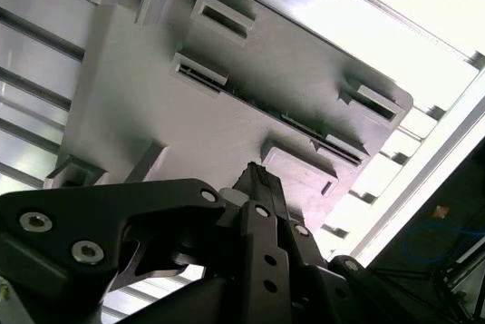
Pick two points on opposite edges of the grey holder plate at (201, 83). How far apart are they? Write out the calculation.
Actual size ≈ 22.2 cm
Edge pixels: (83, 67), (387, 137)
Size in the image = √((387 − 83)² + (137 − 67)²) = 312 px
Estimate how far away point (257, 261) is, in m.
0.094
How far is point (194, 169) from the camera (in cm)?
28.2
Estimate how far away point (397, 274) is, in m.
1.234
